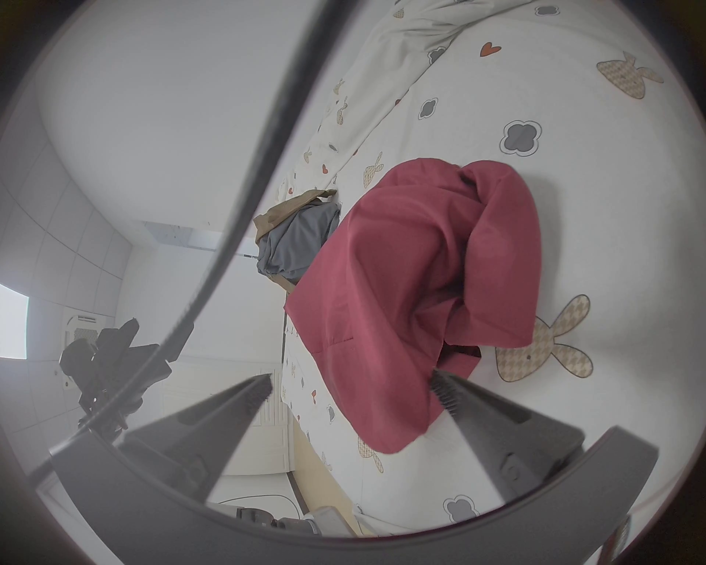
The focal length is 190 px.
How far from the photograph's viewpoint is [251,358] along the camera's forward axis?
271.4 centimetres

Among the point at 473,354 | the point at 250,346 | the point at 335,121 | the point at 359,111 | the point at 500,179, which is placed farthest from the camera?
the point at 250,346

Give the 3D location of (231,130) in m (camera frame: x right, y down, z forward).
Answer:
(-0.689, -0.865, 0.781)

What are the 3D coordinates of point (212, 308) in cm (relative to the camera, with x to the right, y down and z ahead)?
(-225.6, 41.5, 264.1)

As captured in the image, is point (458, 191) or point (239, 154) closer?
point (458, 191)

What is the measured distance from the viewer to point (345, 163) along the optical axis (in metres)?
0.551

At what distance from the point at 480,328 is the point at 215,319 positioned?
136.04 inches

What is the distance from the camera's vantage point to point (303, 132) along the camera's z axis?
873 mm

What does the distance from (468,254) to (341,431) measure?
0.415 metres

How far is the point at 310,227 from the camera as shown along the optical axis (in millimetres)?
529

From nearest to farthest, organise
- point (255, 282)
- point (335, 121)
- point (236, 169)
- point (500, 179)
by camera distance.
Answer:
1. point (500, 179)
2. point (335, 121)
3. point (236, 169)
4. point (255, 282)

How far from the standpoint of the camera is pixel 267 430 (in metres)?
2.146

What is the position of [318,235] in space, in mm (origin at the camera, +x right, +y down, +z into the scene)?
(-98, -137, 534)

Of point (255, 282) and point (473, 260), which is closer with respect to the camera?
point (473, 260)

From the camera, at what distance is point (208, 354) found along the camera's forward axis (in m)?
2.423

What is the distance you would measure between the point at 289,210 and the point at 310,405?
606 mm

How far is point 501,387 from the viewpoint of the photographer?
12.0 cm

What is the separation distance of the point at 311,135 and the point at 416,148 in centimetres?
94.6

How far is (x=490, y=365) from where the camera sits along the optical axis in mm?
133

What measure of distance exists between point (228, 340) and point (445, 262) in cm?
336.5

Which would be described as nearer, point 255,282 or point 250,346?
point 250,346

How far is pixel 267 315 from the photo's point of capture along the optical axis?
9.958ft

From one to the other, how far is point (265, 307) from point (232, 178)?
2.317 m
